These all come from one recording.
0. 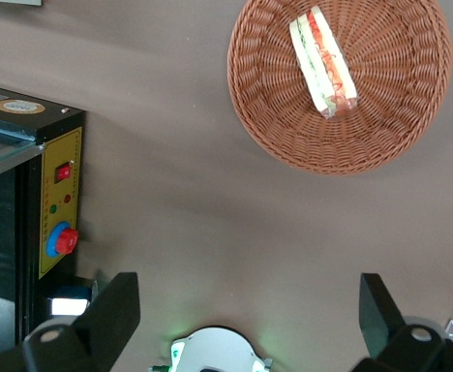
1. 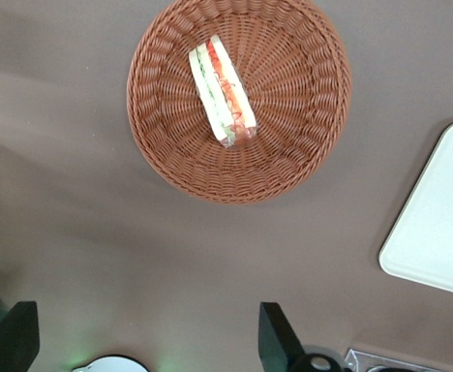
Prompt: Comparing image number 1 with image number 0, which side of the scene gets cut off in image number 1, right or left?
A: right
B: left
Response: B

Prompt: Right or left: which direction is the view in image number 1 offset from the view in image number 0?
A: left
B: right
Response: B

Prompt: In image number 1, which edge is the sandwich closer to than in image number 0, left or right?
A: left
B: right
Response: A

